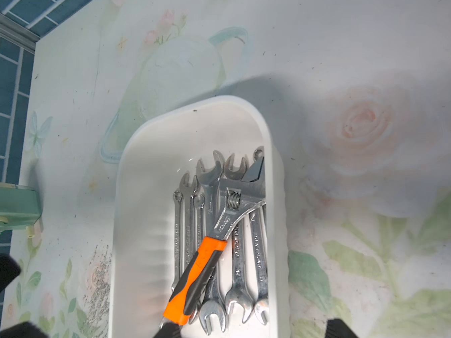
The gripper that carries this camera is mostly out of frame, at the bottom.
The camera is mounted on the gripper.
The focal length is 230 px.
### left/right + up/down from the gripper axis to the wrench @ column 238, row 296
8mm to the left, 89mm down.

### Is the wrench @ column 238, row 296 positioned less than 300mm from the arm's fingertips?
Yes.

